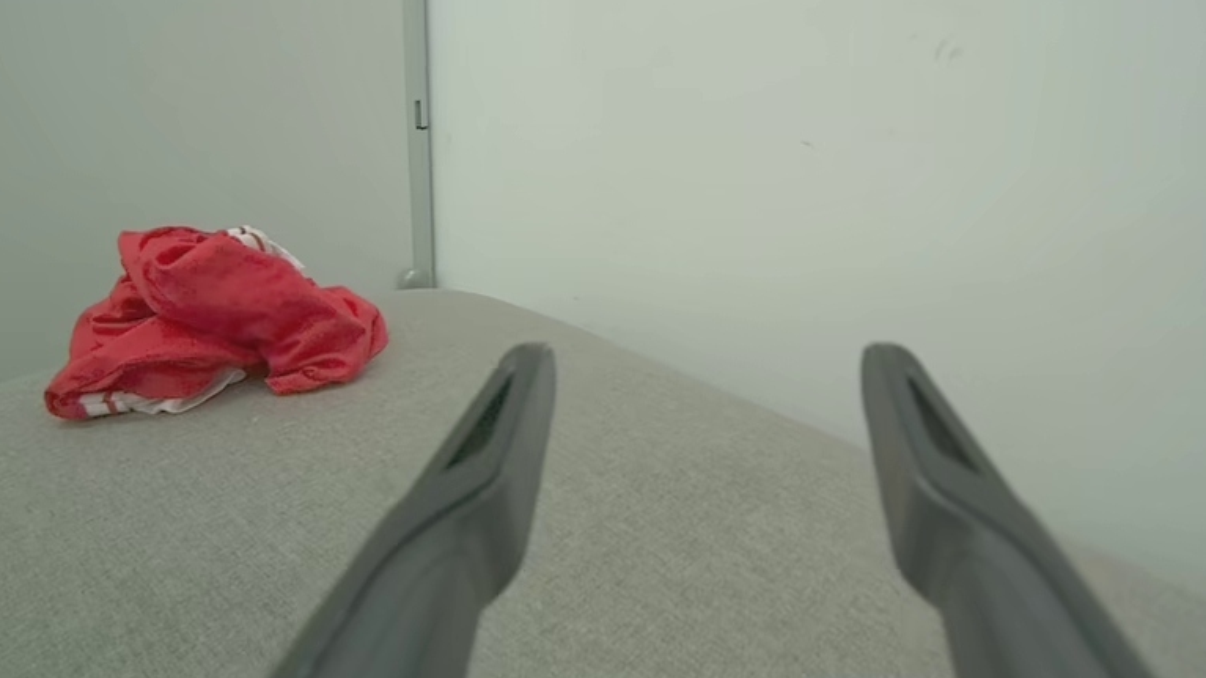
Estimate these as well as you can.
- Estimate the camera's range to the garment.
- 43.1 cm
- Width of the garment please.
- 9.8 cm
